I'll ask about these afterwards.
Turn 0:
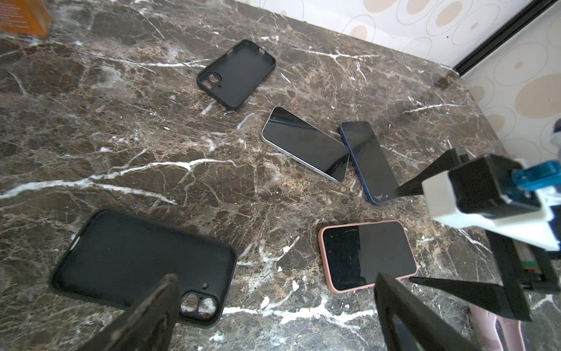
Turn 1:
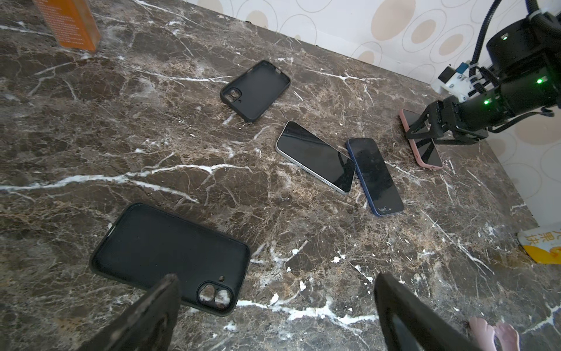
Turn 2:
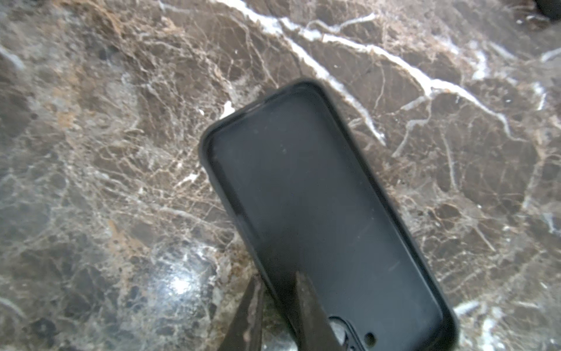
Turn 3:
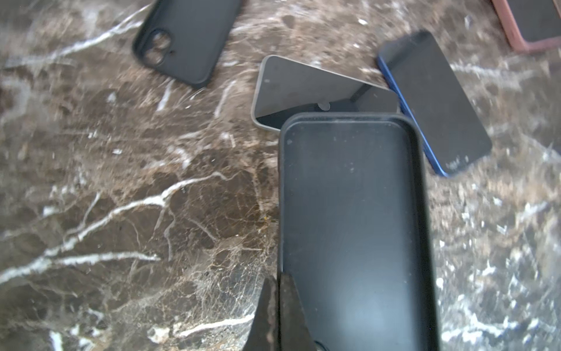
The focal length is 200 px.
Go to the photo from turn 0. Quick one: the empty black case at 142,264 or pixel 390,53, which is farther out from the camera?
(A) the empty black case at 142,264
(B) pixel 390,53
B
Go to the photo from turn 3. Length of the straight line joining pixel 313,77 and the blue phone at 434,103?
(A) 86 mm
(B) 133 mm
B
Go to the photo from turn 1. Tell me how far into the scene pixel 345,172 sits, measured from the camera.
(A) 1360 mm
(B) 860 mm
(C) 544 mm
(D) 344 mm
D
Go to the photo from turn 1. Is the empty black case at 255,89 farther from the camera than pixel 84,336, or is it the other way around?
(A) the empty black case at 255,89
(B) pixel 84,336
A
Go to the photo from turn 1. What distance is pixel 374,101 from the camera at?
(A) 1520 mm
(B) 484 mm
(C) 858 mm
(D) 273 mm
B
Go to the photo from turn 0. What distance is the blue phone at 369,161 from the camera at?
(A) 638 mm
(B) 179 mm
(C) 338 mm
C
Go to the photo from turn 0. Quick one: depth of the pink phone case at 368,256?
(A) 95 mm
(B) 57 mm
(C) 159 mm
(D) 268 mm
D
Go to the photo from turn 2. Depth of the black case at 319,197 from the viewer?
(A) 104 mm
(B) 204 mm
A
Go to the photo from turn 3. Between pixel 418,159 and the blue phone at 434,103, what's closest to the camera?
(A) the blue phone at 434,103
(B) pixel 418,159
B
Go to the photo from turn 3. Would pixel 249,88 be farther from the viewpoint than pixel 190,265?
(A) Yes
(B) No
A
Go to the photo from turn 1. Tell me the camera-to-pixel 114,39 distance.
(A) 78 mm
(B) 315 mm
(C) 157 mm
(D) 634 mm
B
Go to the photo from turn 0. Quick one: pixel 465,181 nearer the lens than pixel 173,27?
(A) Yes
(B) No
A
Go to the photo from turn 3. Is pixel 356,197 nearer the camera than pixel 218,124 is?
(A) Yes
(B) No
A
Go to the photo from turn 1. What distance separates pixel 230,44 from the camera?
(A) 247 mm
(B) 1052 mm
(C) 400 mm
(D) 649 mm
C
